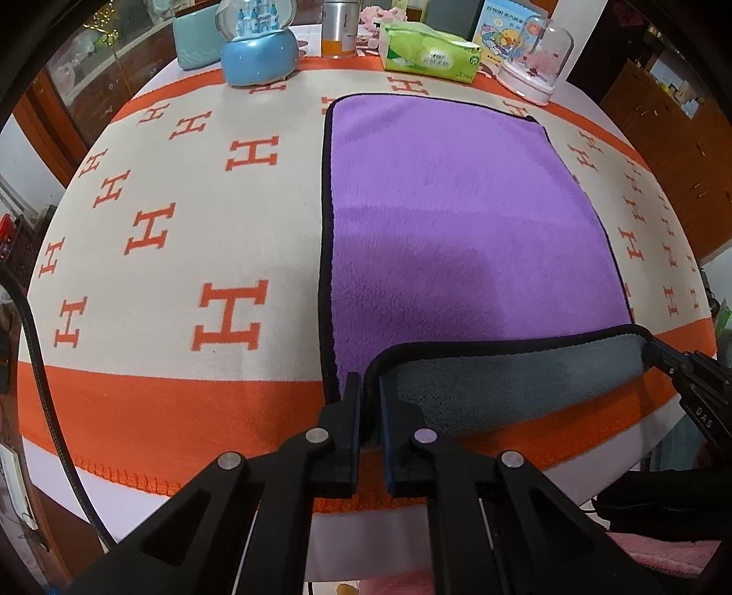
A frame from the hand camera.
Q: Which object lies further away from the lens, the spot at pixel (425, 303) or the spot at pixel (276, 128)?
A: the spot at pixel (276, 128)
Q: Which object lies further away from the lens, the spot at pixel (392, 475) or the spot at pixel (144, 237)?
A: the spot at pixel (144, 237)
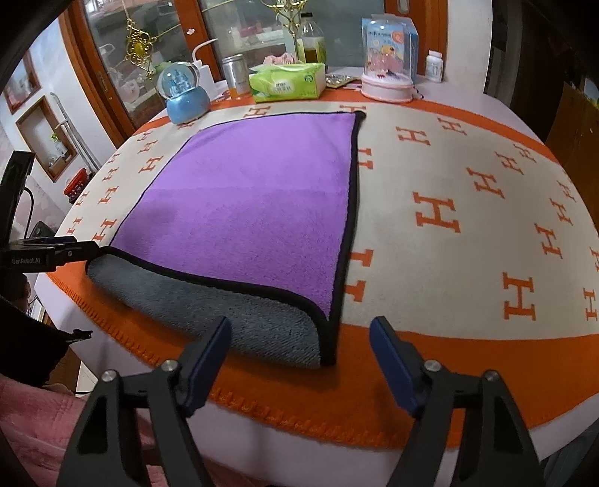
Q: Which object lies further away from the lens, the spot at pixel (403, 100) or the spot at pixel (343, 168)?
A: the spot at pixel (403, 100)
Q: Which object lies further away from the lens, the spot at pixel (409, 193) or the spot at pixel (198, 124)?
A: the spot at pixel (198, 124)
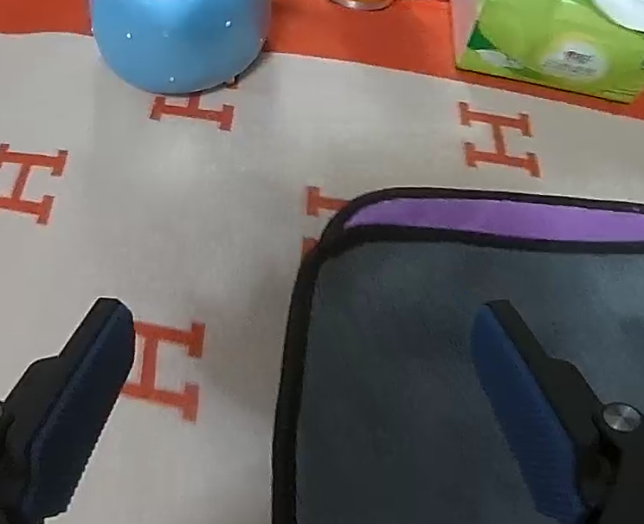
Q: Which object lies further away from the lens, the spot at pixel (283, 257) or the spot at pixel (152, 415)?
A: the spot at pixel (283, 257)
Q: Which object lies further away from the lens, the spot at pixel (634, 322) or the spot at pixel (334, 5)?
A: the spot at pixel (334, 5)
